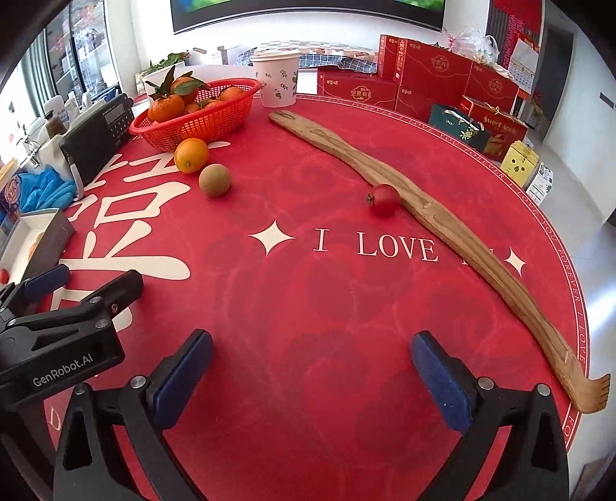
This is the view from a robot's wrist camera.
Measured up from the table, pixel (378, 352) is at 0 cm.
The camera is 11 cm above the table.
